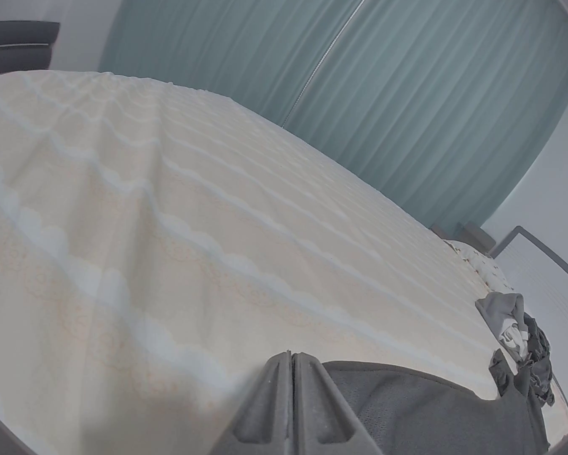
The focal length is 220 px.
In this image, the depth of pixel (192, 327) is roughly 97 mm.
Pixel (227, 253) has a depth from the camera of 153 mm.
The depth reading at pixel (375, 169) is 1422 mm.
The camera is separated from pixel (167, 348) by 82 mm.
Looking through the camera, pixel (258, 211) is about 225 mm away.
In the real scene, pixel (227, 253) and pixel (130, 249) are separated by 65 mm, point to point.
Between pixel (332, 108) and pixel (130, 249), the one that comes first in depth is pixel (130, 249).
